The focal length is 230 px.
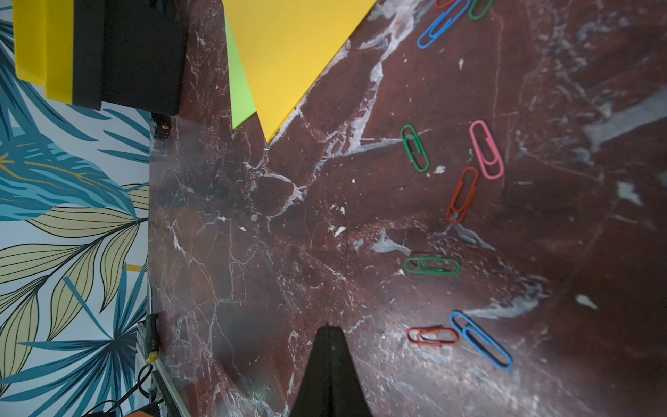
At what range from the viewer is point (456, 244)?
12.1 centimetres

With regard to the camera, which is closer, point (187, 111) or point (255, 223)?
point (255, 223)

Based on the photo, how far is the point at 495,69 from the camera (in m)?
0.111

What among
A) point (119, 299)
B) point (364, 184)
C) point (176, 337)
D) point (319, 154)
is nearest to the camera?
point (364, 184)

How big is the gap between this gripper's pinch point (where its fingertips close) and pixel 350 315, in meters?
0.076

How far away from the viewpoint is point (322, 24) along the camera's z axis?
0.185 m

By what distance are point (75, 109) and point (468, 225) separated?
82.1 cm

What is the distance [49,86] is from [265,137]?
1.055ft

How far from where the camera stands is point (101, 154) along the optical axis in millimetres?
584

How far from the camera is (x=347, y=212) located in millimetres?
169

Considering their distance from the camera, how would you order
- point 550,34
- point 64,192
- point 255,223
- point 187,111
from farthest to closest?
point 64,192
point 187,111
point 255,223
point 550,34

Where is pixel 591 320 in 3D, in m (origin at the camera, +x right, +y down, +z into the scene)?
(0.102, 0.041, 0.090)

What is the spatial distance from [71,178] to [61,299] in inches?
10.44

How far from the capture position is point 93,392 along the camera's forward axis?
0.598 m

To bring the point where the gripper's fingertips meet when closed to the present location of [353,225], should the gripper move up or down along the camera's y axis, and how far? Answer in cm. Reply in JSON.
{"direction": "up", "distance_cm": 3.7}

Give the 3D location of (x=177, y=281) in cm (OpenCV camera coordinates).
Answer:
(-27.2, 13.0, 42.5)

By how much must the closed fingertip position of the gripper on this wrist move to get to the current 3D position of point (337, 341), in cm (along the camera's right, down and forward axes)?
(0.3, -0.6, -1.2)

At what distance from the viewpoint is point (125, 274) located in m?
0.629

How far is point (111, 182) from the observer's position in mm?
601

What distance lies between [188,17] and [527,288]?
55.3 cm

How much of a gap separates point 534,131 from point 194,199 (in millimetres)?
405

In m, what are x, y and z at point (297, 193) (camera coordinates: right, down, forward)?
(-0.026, -0.010, 0.206)

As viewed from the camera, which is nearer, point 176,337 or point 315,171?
point 315,171

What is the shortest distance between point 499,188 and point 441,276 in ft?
0.164

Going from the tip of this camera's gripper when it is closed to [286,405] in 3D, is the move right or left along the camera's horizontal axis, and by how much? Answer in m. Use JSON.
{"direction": "left", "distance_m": 0.039}

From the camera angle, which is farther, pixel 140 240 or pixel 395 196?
pixel 140 240

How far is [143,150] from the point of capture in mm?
646
